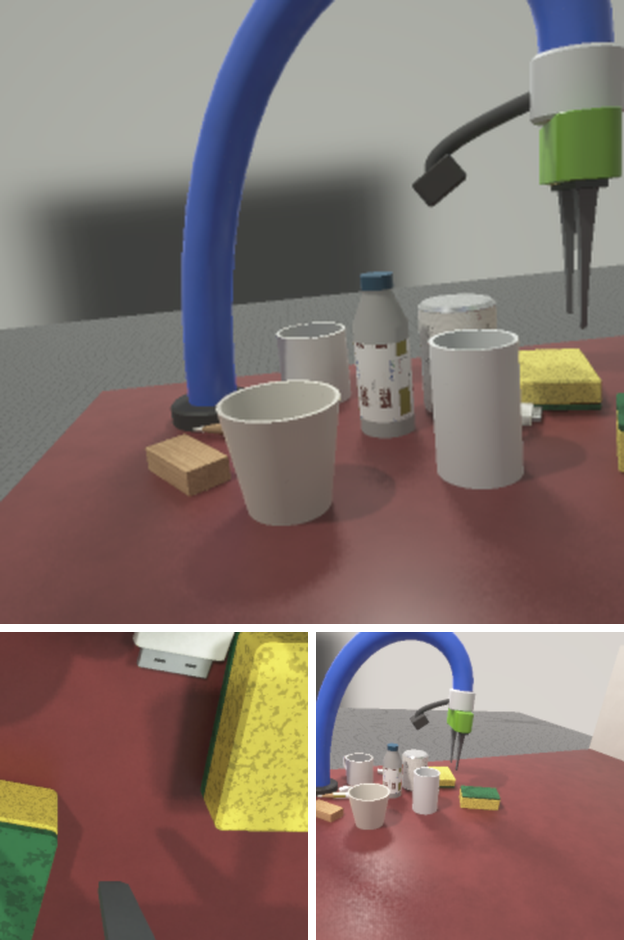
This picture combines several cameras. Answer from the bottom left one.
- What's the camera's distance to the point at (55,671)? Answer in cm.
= 21.6
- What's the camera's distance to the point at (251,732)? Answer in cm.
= 21.0
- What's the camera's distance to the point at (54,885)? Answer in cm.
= 27.0
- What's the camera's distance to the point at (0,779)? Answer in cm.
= 23.5
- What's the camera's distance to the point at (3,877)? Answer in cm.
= 21.4
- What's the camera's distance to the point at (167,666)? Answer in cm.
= 21.6
